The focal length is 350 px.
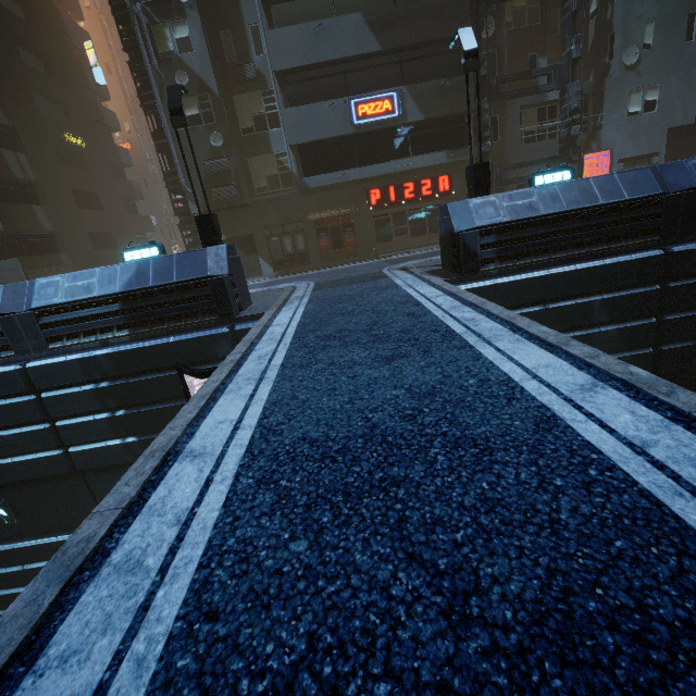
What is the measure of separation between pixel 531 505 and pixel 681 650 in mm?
821

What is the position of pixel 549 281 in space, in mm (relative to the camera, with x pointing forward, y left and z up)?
(9453, -5480, 1817)

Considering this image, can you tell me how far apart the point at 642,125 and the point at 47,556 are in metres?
34.1

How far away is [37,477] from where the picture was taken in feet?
35.9

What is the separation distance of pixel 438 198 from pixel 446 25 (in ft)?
24.8

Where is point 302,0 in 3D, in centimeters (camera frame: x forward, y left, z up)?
(1527, 198, 1524)

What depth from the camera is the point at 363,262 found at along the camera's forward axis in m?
18.7

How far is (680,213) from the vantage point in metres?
9.43

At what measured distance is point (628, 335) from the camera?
1002 centimetres

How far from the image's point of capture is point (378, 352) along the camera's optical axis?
202 inches

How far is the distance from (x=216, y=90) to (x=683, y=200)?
63.6 ft

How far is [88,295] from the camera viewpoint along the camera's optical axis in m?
9.71

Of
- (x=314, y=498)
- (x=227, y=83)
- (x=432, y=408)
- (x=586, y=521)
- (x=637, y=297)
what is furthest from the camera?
(x=227, y=83)

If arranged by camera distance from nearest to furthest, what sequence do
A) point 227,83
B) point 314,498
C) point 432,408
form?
point 314,498, point 432,408, point 227,83

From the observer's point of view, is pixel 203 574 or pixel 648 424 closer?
pixel 203 574

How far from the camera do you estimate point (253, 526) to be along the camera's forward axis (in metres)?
2.36

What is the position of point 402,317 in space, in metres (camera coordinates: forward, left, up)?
(6.80, -1.07, 0.61)

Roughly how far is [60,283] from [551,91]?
24.5 meters

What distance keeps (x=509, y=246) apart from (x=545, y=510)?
899 cm

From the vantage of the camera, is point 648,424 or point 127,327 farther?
point 127,327

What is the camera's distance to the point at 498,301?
9586 mm

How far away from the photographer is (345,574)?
1.92m

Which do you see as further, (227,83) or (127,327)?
(227,83)
